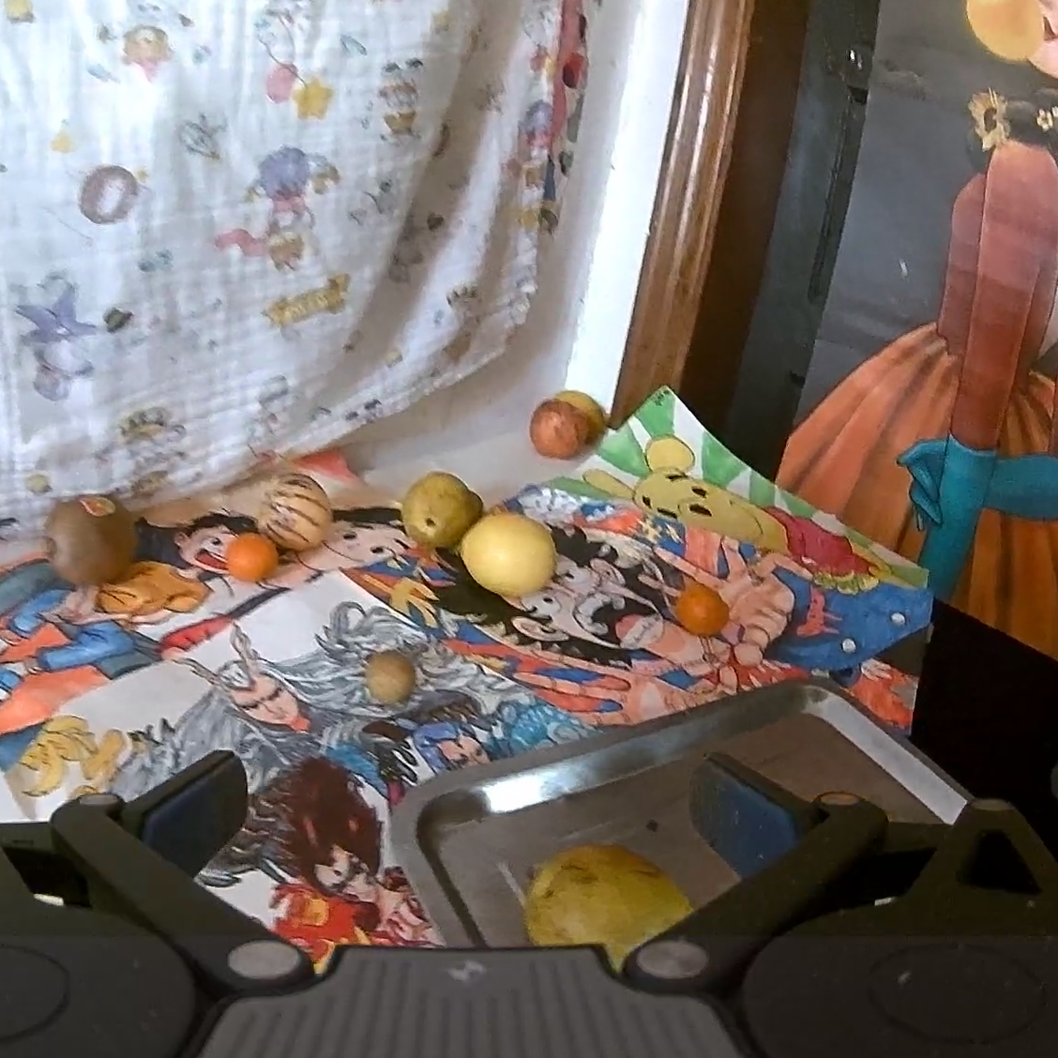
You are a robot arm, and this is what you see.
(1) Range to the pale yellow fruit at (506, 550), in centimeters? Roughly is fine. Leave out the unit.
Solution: 45
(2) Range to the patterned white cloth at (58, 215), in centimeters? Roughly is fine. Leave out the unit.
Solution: 29
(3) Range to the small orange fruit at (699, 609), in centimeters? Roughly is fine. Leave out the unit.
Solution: 46
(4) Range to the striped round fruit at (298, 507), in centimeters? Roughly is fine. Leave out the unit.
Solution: 46
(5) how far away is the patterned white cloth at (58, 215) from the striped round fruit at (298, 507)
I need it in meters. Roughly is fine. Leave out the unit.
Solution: 0.25
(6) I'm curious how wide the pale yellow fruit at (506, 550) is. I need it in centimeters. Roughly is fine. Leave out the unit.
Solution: 6
